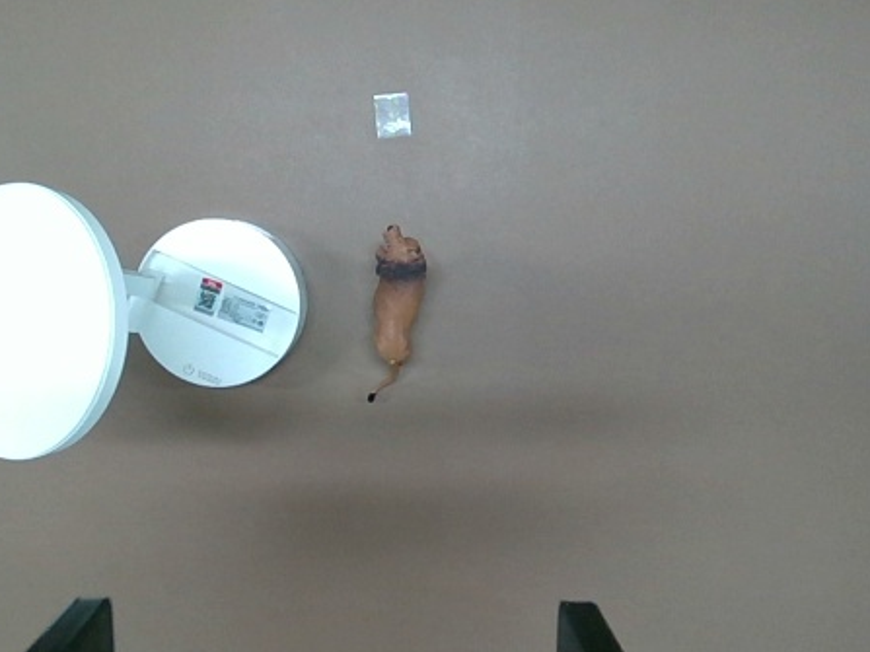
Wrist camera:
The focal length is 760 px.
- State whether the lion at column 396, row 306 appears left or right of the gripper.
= right
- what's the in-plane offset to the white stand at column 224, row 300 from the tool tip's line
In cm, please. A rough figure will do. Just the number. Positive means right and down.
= [-10, -5]
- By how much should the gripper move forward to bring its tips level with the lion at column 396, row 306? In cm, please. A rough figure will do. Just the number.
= 34
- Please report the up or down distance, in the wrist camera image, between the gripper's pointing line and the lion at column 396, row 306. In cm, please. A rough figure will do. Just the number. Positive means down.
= -5
